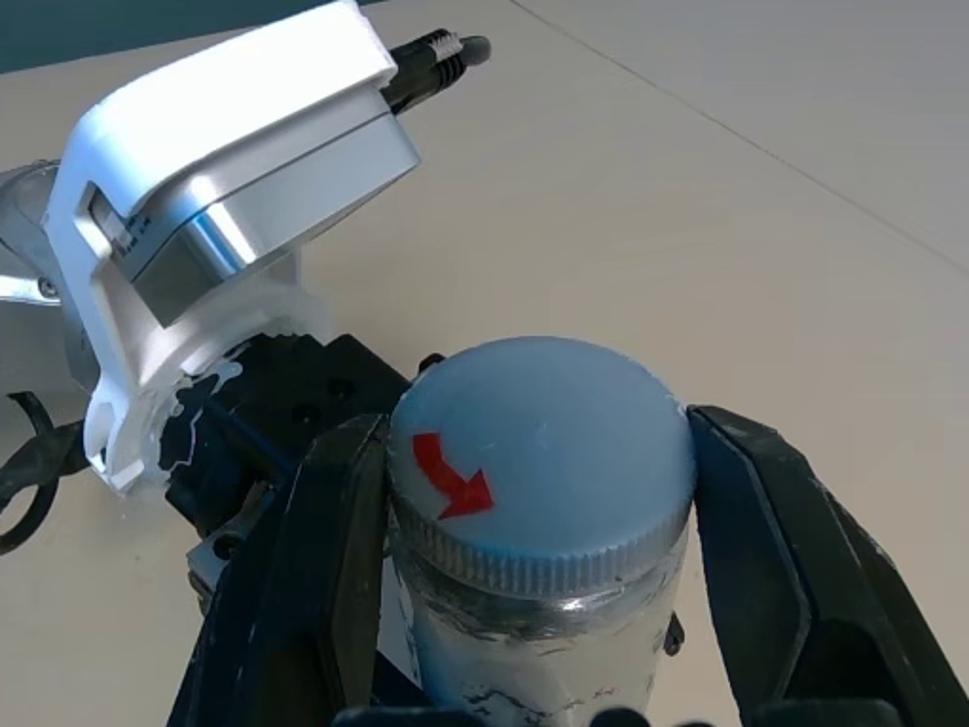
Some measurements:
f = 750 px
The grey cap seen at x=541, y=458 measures forty-six millimetres across.
